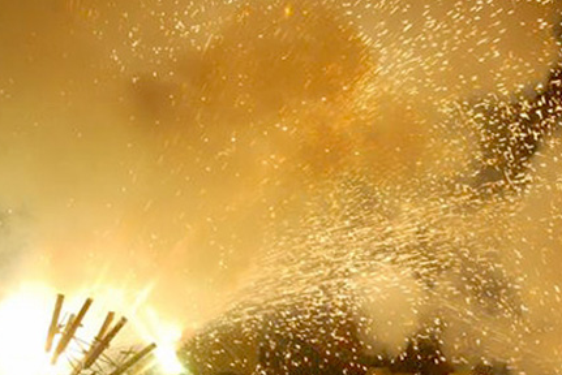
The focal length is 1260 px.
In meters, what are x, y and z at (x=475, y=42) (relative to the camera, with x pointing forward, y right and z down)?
(8.25, 1.28, -0.96)

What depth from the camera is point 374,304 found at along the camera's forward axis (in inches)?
366

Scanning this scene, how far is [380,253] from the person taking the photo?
28.5ft

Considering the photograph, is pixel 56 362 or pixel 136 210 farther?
pixel 136 210

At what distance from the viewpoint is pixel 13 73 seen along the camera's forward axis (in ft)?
25.7

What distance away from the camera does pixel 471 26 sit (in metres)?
8.14

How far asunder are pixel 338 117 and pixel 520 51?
56.1 inches

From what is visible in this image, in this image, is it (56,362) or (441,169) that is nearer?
(56,362)

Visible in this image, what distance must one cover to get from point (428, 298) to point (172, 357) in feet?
9.79

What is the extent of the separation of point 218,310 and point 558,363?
7.56 ft

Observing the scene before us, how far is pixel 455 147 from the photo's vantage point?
8.74 meters

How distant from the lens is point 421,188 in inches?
341

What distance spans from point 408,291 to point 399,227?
2.93 feet

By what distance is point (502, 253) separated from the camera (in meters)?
9.02

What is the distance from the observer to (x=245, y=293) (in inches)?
327

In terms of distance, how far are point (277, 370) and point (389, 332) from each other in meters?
0.89

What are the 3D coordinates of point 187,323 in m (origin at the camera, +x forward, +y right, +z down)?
(7.93, -0.59, 0.86)

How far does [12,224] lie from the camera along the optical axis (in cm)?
794

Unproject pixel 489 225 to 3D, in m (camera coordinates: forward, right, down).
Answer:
(9.06, 1.52, 0.28)

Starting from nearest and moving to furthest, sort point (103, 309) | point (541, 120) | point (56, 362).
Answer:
point (56, 362) < point (103, 309) < point (541, 120)

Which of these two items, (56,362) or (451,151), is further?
(451,151)

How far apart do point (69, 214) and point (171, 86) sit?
105cm

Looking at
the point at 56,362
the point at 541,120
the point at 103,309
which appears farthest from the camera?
the point at 541,120
